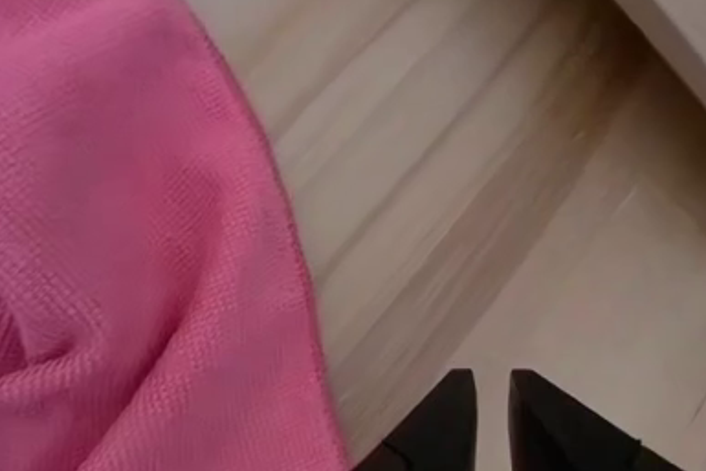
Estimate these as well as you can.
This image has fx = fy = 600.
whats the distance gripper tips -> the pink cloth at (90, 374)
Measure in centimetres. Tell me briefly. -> Estimated at 10.3 cm.
